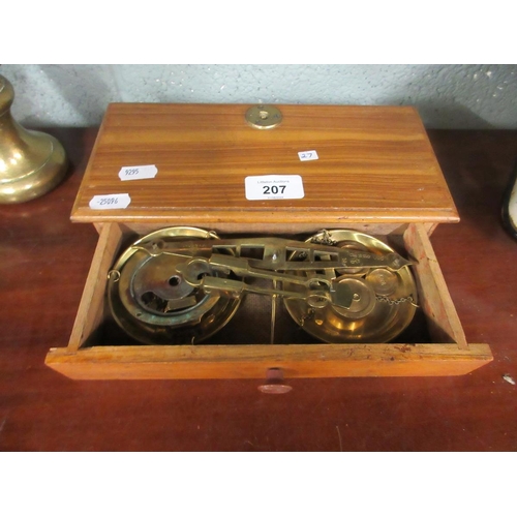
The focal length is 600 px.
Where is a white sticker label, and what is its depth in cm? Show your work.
Position in the image: (274, 187)
Edges: (245, 187), (302, 187)
Size in the image = 302 − 245 = 57 px
Actual size ≈ 3.7 cm
Distance from the camera = focal length × actual size ÷ size in the image = 600 × 3.7 ÷ 57 = 38.9 cm
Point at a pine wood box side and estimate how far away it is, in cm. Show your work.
Position in the image: (263, 354)
Edges: (49, 354), (483, 344)
Size in the image = √((483 − 49)² + (354 − 344)²) = 434 px
Actual size ≈ 24.6 cm
Distance from the camera = focal length × actual size ÷ size in the image = 600 × 24.6 ÷ 434 = 34.0 cm
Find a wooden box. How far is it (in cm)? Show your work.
Position in the image: (213, 196)
Edges: (73, 218), (455, 221)
Size in the image = √((455 − 73)² + (221 − 218)²) = 382 px
Actual size ≈ 24.9 cm
Distance from the camera = focal length × actual size ÷ size in the image = 600 × 24.9 ÷ 382 = 39.1 cm
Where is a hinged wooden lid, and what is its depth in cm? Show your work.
Position in the image: (242, 150)
Edges: (90, 162), (441, 172)
Size in the image = √((441 − 90)² + (172 − 162)²) = 351 px
Actual size ≈ 23.8 cm
Distance from the camera = focal length × actual size ÷ size in the image = 600 × 23.8 ÷ 351 = 40.7 cm
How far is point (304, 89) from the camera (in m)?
0.493
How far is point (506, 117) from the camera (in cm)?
52.1
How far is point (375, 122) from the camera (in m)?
0.434
